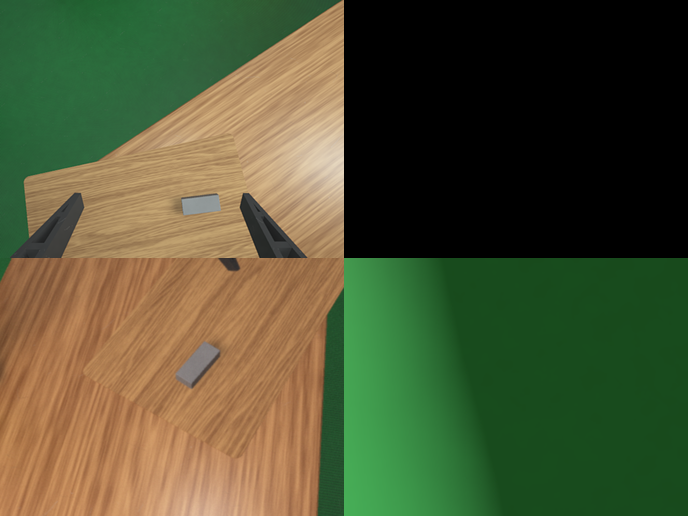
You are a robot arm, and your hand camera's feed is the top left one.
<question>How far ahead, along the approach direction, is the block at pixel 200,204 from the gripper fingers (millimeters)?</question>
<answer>Estimated 149 millimeters.</answer>
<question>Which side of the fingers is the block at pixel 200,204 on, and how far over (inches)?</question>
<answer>About 2.4 inches right, I think.</answer>
